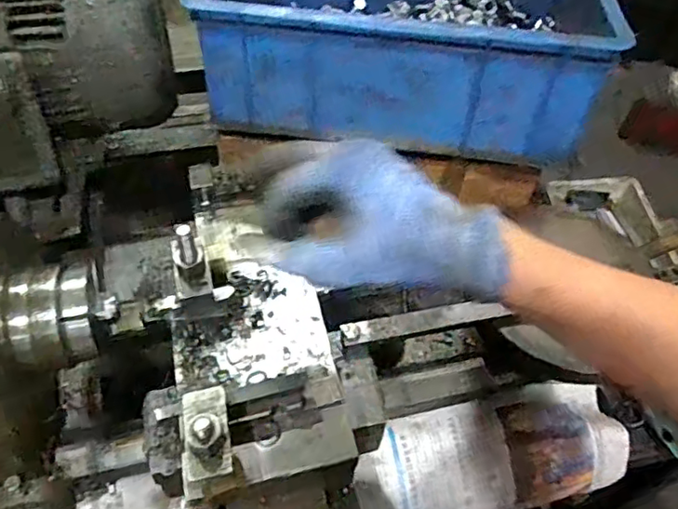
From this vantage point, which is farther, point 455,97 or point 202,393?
point 455,97

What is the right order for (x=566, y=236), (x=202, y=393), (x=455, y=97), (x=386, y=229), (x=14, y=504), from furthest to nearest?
(x=566, y=236), (x=455, y=97), (x=14, y=504), (x=202, y=393), (x=386, y=229)

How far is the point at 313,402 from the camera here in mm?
410

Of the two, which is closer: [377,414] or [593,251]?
[377,414]

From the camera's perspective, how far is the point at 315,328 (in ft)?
1.473

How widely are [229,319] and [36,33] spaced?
0.366 metres

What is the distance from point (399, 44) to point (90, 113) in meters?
0.331

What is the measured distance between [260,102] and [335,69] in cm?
8.7

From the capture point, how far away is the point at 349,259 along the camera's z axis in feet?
0.955

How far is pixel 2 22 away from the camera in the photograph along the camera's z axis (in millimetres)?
557

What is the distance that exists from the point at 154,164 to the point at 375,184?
3.588 feet

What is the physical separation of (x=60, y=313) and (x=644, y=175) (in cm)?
241.5

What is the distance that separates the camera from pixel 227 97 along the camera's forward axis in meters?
0.582

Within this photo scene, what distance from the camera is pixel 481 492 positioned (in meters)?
0.556

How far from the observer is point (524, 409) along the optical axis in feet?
1.870

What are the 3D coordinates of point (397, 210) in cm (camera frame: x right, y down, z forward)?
(2.9, -2.2, 29.0)

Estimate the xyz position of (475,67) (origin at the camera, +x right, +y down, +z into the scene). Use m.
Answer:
(0.126, -0.172, 0.526)

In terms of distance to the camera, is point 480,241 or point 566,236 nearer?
point 480,241

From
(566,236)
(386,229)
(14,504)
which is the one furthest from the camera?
(566,236)

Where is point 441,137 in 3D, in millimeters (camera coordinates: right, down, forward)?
(105, -120, 592)

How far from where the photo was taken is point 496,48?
1.656 ft

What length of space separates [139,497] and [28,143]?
0.349 m

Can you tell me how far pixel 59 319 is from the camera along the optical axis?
38.9 centimetres
